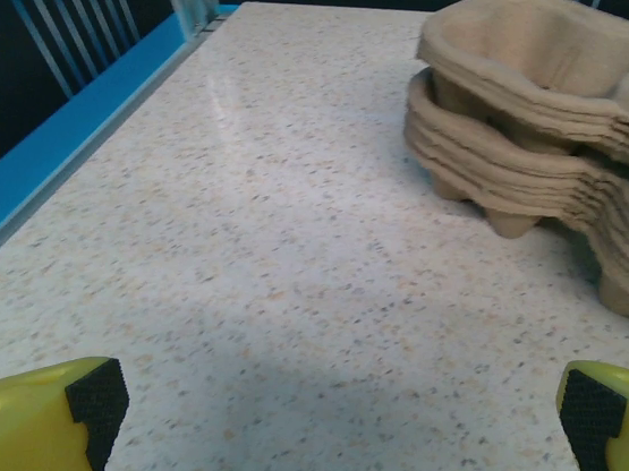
### closer to camera: the spot at pixel (621, 154) or the spot at pixel (85, 463)?
The spot at pixel (85, 463).

### Give the depth of the spot at pixel (374, 136) relative to the camera. Roughly is fine. Write numbers in words.
Three hundred ten millimetres.

### Tell me by how much the spot at pixel (595, 315) is farther from the camera than the spot at pixel (545, 111). Roughly is fine. Write numbers in words.
Forty-four millimetres.

### distance from camera to the spot at pixel (523, 353)? Roughly is fine. Write numbers in words.
One hundred ninety-six millimetres.

### What distance is the spot at pixel (186, 58) from the camera at? Roughly is fine. Write numbers in words.
Four hundred nineteen millimetres.

